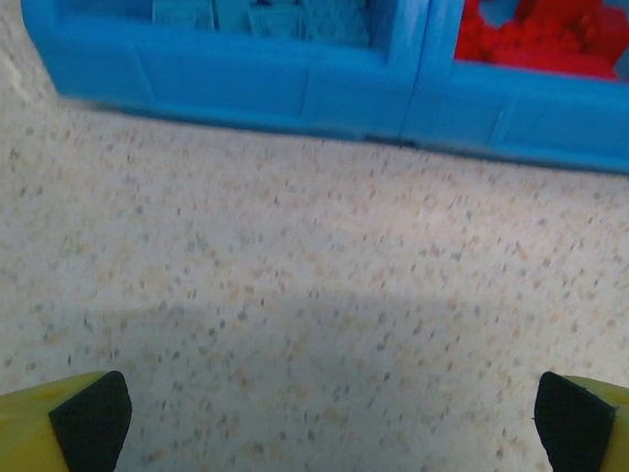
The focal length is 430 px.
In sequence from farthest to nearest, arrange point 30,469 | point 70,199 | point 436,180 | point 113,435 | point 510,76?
point 436,180 → point 70,199 → point 510,76 → point 113,435 → point 30,469

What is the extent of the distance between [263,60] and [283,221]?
6.6 centimetres

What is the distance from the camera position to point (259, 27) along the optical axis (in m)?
0.234

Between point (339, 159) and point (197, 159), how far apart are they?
0.069 meters

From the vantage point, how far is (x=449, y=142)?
18.7 centimetres

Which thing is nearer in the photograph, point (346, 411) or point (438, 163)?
point (346, 411)

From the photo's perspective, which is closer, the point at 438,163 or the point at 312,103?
the point at 312,103

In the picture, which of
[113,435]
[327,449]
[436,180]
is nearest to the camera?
[113,435]

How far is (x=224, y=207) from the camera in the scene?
19.2 cm

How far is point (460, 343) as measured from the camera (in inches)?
6.33

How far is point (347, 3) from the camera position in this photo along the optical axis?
25.5 cm

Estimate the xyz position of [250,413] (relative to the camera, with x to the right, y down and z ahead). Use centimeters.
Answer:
(-2.1, 5.9, 14.2)

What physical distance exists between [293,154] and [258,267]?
6.8 cm

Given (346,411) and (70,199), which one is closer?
(346,411)

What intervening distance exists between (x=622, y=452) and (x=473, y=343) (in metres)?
0.096

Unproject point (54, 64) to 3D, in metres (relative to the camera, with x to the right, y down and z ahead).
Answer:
(-0.107, -0.071, 0.177)

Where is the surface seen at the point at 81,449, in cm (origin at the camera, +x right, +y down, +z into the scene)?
(-4.3, 3.9, 7.8)

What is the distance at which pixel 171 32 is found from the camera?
16.8cm

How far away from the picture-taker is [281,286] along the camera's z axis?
6.71 inches

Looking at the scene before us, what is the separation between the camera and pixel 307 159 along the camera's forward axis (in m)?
0.213

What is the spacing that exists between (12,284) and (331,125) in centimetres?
14.1

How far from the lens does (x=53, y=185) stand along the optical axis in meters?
0.193

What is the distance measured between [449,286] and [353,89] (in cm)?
8.9
